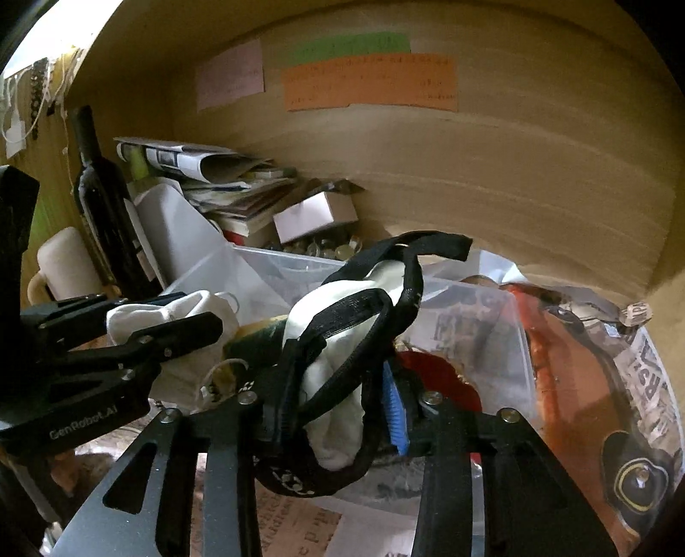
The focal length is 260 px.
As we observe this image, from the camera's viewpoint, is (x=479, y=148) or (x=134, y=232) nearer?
(x=479, y=148)

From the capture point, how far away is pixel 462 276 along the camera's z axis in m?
0.28

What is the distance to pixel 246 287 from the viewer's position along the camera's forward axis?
0.882 ft

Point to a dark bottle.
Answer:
[102, 201]

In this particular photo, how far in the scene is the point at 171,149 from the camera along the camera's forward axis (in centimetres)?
22.1

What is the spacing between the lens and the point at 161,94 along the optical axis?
0.30 meters

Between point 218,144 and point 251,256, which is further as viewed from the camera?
point 218,144

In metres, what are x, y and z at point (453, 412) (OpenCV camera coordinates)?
(0.035, 0.039, 0.067)

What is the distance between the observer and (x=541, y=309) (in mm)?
249

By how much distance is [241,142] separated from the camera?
13.00 inches

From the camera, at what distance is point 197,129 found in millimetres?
344

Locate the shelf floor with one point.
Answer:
[651, 372]

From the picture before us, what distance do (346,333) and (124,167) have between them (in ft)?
1.11

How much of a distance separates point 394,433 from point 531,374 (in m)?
0.10

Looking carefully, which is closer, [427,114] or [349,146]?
[427,114]

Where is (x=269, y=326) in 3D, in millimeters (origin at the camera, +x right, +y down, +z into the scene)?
(-43, 28, 164)

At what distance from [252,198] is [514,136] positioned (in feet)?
0.92

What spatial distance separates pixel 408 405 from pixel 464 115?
263mm

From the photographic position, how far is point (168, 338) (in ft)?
0.36

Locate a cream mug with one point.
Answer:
[64,266]
